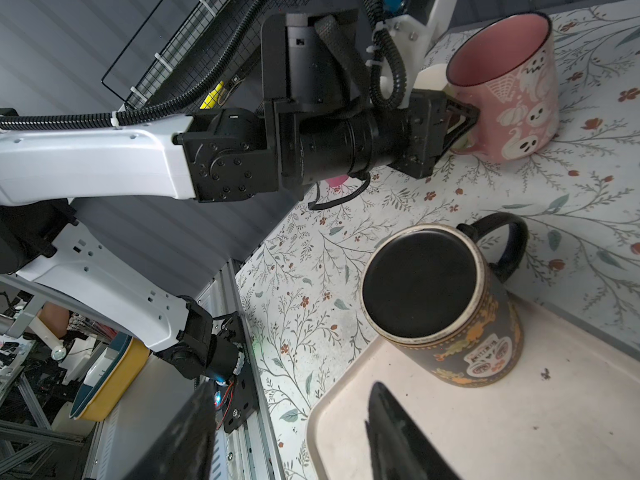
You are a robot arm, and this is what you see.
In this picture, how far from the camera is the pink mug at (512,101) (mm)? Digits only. 305
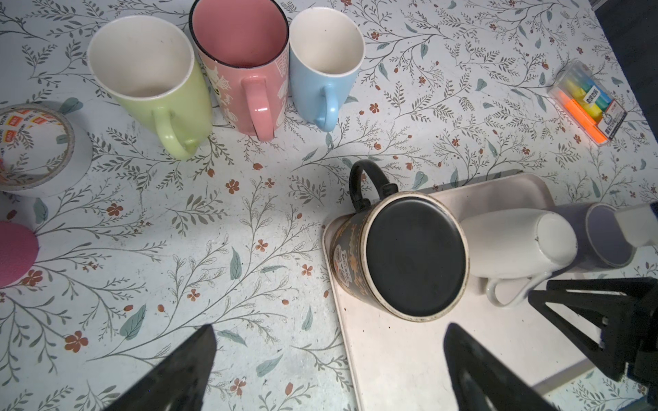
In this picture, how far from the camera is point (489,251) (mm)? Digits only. 272
